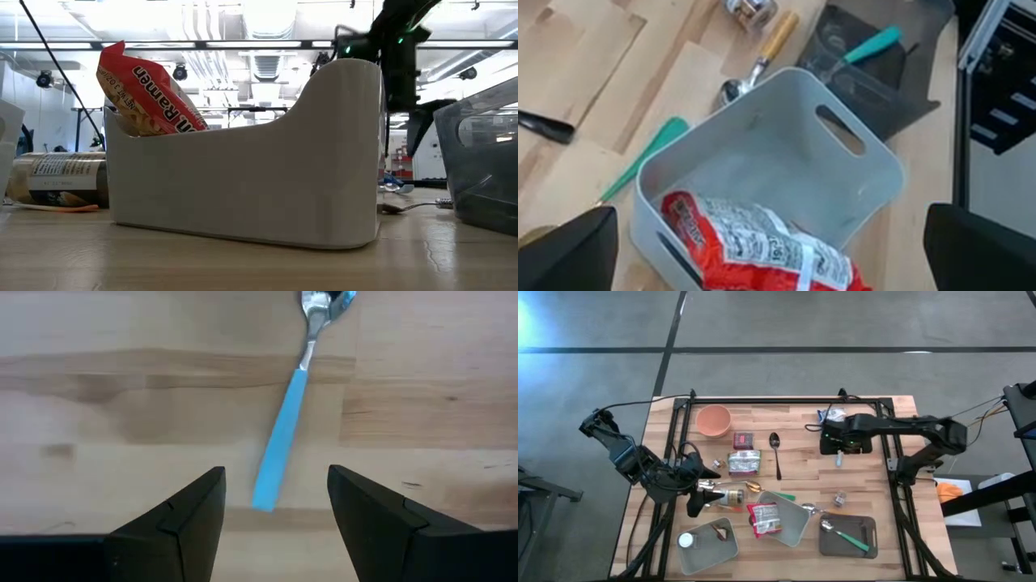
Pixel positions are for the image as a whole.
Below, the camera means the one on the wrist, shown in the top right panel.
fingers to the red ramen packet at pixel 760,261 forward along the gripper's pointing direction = 0.162 m
